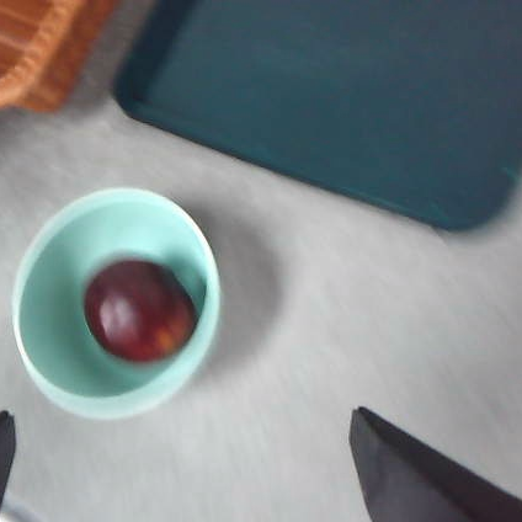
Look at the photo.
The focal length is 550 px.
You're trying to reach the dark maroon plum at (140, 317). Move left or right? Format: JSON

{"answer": "left"}

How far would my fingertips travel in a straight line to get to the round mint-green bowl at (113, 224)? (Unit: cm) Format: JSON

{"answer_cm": 23}

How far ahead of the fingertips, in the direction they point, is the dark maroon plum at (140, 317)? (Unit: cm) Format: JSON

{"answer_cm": 16}

